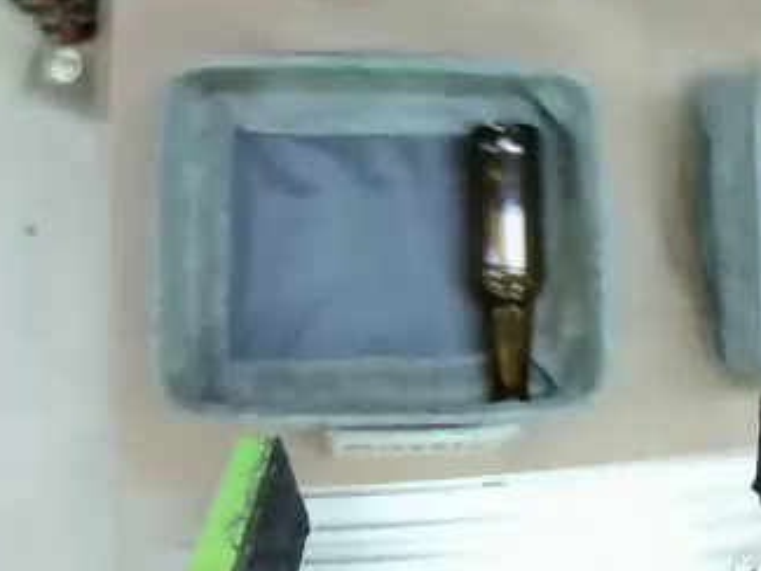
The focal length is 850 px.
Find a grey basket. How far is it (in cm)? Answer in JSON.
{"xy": [312, 293], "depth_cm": 57.7}
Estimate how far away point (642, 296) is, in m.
0.616
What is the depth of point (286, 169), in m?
0.579
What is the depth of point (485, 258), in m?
0.558
